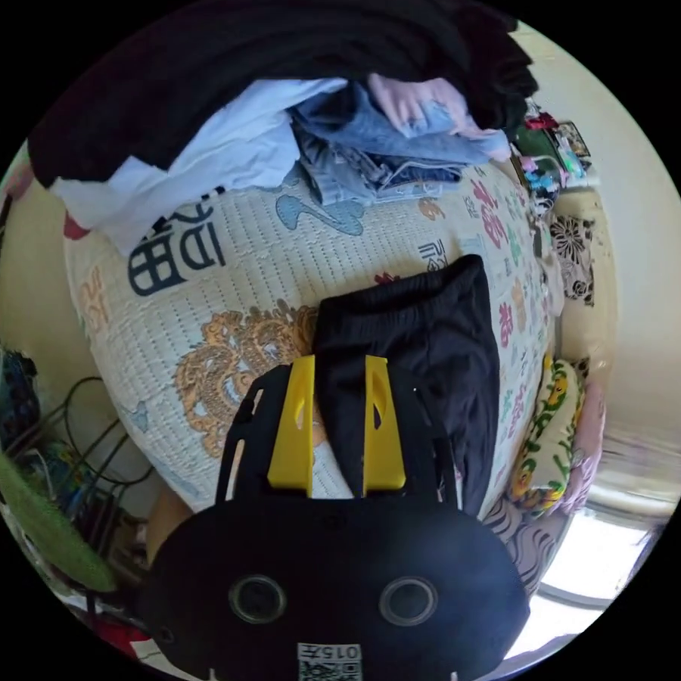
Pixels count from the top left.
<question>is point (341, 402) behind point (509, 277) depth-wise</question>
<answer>no</answer>
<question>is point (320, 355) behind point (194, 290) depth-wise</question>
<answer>yes</answer>
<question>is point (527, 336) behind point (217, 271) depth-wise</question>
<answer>yes</answer>
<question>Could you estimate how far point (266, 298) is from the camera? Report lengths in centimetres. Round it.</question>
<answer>about 20 cm</answer>
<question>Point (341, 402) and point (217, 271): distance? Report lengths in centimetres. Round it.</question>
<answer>about 19 cm</answer>
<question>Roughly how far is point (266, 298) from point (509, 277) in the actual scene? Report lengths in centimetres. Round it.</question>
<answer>about 74 cm</answer>
